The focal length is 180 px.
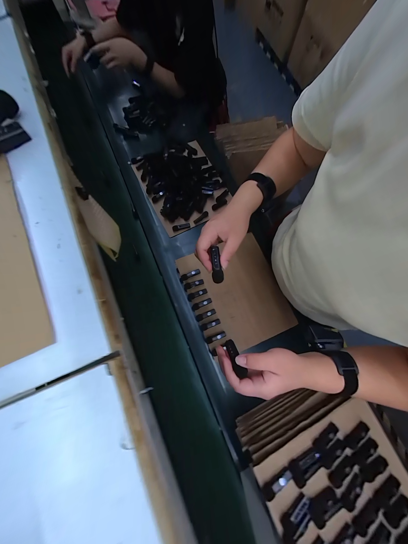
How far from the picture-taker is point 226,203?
68.1 centimetres

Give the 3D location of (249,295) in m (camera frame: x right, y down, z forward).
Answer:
(0.148, 0.078, 0.577)

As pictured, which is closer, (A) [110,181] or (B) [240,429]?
(B) [240,429]

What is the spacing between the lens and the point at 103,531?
125mm

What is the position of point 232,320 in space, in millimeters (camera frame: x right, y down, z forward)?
(91, 155, 565)

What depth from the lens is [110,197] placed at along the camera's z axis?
0.625 meters

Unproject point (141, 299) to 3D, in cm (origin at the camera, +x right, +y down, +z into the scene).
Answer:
(-19.8, 8.7, 56.6)

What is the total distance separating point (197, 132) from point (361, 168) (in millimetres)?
840

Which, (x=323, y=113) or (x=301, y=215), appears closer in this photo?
(x=323, y=113)

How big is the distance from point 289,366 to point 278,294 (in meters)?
0.345

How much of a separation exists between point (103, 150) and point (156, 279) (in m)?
0.560

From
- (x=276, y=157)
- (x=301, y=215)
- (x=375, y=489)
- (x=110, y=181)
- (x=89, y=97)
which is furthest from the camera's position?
(x=89, y=97)

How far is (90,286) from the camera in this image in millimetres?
160

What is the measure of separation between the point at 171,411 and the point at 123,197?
2.439 feet

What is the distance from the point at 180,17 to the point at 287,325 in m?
0.984

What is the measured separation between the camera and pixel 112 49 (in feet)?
1.910

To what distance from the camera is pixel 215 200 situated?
2.235 feet

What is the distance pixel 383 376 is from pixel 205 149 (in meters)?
0.944

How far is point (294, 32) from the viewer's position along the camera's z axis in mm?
1359

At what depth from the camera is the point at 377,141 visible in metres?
0.167

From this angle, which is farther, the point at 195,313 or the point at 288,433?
the point at 195,313

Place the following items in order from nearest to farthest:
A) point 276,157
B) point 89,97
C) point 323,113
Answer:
point 323,113 < point 276,157 < point 89,97

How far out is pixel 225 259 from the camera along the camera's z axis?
300mm
